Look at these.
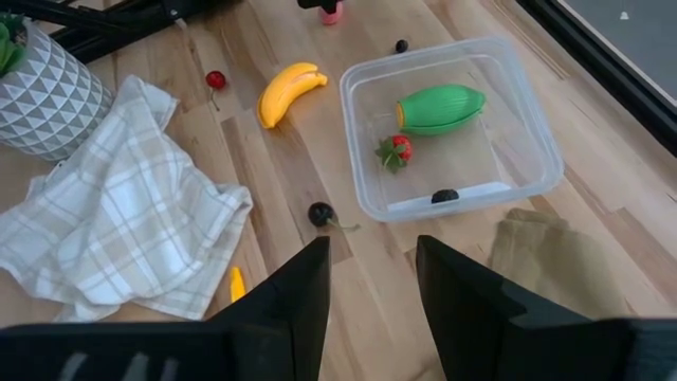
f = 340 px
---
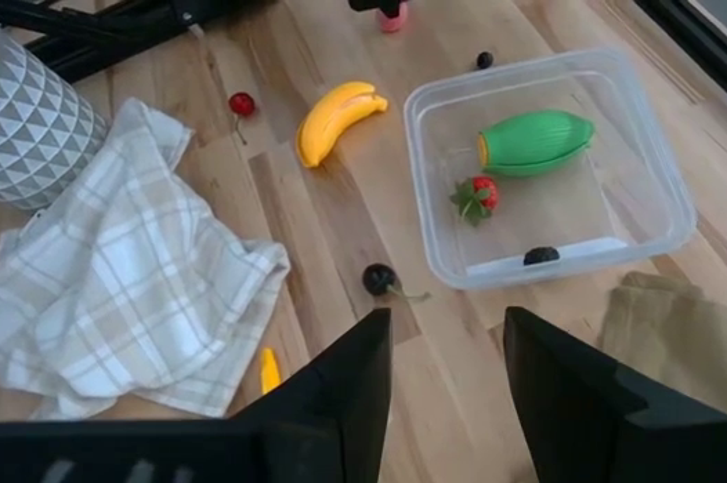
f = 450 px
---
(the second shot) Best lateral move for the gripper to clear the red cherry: right.
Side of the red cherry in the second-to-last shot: left.
